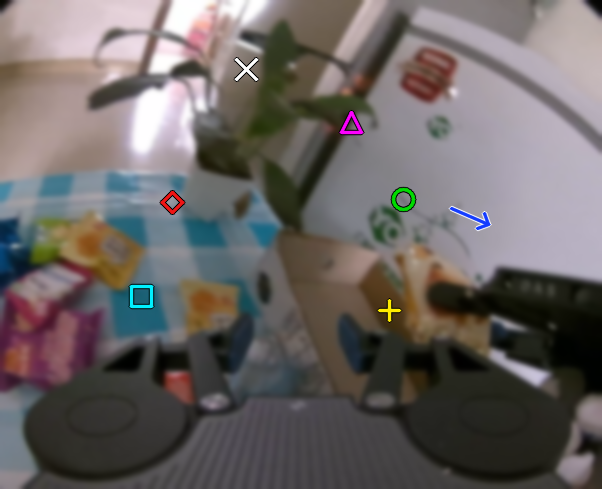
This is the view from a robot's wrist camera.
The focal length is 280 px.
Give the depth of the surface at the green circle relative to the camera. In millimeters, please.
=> 388
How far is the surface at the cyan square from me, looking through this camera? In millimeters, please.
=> 253
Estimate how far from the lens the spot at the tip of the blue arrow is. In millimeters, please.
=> 288
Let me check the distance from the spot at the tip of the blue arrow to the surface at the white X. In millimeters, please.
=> 692
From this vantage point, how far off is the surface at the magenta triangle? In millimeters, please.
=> 461
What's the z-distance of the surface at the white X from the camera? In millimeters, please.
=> 637
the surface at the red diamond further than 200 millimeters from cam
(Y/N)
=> Y
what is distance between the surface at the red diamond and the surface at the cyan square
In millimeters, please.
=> 174
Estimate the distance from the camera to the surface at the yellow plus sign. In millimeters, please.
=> 401
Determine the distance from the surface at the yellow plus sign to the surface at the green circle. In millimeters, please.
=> 167
